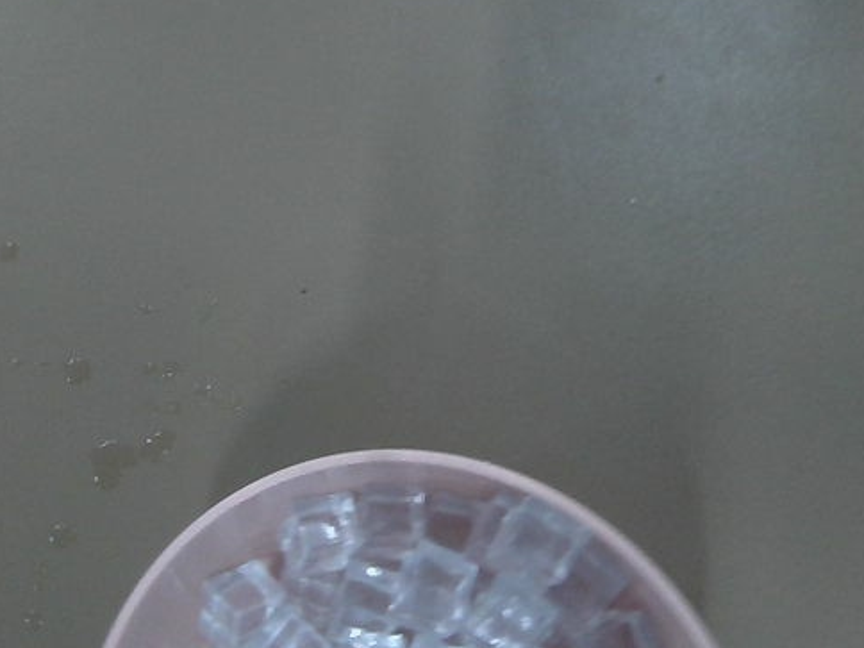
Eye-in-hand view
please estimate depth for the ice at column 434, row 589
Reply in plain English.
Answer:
From where the picture was taken, the ice at column 434, row 589 is about 27.3 centimeters away.
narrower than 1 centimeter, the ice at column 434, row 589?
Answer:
nope
